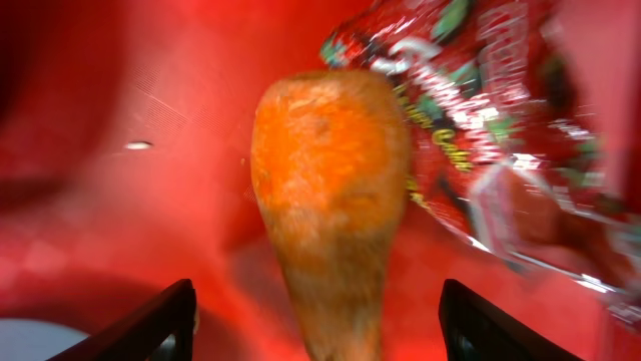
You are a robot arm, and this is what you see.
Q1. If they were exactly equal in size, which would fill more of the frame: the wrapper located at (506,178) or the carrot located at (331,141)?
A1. the carrot

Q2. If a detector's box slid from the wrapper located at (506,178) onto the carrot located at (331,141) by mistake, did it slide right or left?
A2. left

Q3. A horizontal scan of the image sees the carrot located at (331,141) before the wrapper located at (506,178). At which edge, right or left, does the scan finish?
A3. right

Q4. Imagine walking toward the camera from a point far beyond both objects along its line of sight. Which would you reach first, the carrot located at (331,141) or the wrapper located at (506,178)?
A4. the wrapper

